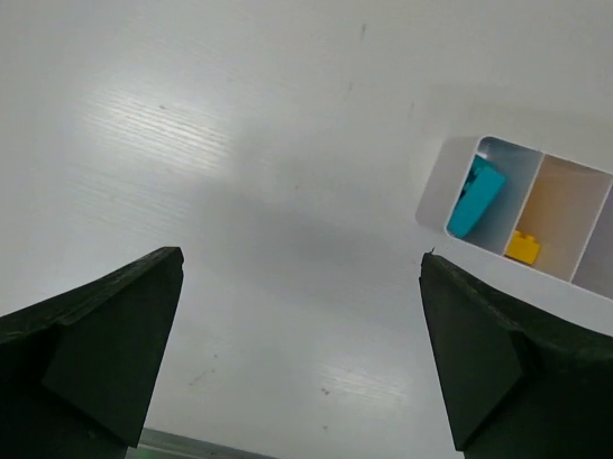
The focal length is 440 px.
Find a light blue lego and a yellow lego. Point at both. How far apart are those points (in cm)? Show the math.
Light blue lego: at (485, 180), depth ≈ 36.6 cm
Yellow lego: at (522, 249), depth ≈ 39.3 cm
Gap across the image ≈ 7.5 cm
Depth gap = 39.3 − 36.6 = 2.7 cm
Straight-line distance = √(gap across the image² + depth gap²) = √(7.5² + 2.7²) = 8.0 cm
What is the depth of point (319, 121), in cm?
41.7
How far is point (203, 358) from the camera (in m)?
0.43
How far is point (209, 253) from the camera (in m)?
0.42
